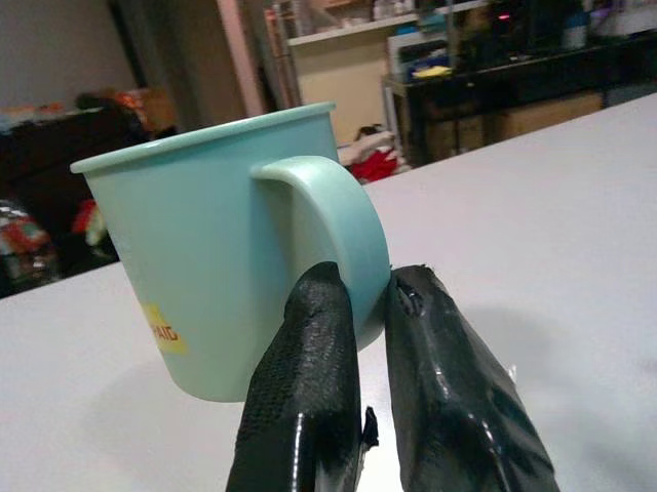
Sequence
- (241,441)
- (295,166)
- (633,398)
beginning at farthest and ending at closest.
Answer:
(633,398), (295,166), (241,441)

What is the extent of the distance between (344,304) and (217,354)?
0.07 metres

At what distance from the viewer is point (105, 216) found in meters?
0.12

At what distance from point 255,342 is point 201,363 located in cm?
2.1

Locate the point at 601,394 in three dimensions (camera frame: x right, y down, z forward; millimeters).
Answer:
(152, 80, 234)

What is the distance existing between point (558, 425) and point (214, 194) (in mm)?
219

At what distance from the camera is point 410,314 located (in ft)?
0.24

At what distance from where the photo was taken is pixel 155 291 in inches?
5.01

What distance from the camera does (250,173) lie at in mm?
110

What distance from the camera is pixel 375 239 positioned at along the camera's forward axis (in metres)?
0.09

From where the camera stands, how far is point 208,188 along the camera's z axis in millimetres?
108

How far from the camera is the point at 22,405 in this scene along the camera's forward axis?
0.33 metres

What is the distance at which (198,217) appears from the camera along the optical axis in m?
0.11

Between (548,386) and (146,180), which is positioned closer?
(146,180)

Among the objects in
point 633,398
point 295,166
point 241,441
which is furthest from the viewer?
point 633,398

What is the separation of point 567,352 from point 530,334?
0.03 m

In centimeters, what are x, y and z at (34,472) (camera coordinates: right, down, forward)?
(-18.6, 13.9, 26.4)

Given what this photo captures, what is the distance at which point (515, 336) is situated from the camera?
0.29 m

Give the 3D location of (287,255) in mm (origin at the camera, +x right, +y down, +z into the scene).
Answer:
(-12, 2, 120)

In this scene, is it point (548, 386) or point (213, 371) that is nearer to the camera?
point (213, 371)

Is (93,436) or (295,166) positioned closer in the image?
(295,166)

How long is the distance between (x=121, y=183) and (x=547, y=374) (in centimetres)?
25.3

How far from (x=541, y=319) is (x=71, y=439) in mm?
335
